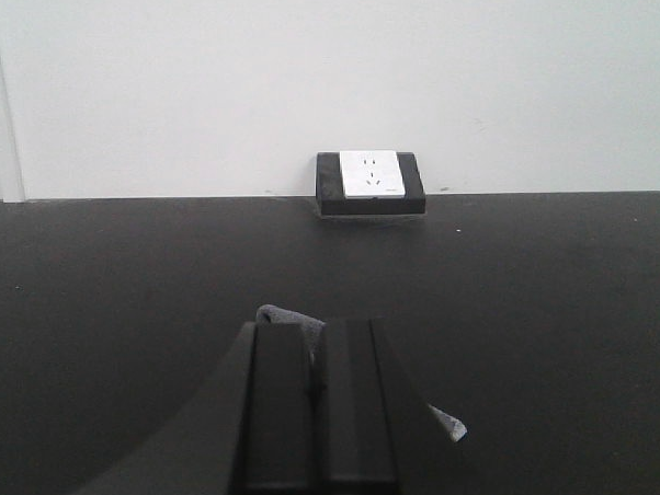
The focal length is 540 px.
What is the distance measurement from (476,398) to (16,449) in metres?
0.314

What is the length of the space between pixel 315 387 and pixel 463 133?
2.556 feet

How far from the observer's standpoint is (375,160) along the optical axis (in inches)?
31.08

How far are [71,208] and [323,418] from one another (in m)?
0.748

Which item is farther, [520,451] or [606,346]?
[606,346]

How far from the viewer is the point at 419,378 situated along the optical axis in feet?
1.402

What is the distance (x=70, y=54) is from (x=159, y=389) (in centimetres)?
52.2

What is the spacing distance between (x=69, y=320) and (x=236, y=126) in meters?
0.389

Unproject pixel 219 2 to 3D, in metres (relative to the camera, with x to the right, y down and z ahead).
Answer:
(-0.146, -0.326, 0.704)

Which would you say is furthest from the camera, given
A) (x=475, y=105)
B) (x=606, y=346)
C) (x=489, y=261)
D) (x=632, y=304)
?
(x=475, y=105)

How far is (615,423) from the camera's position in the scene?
0.391 metres

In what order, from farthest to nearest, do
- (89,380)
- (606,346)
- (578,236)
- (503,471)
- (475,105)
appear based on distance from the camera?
(475,105) > (578,236) > (606,346) > (89,380) > (503,471)

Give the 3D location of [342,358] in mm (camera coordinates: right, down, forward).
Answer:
(2, 21, 102)

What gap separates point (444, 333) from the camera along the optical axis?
487 millimetres

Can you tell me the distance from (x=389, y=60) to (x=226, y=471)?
760 mm

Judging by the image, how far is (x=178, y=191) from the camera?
800mm

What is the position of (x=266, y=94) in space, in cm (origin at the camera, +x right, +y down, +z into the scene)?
(-9.0, -21.8, 76.1)

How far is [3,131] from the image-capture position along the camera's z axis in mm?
731

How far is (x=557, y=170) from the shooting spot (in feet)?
2.842

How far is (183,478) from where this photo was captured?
0.228ft

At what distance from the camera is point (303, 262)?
609mm

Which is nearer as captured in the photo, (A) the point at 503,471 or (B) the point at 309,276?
(A) the point at 503,471
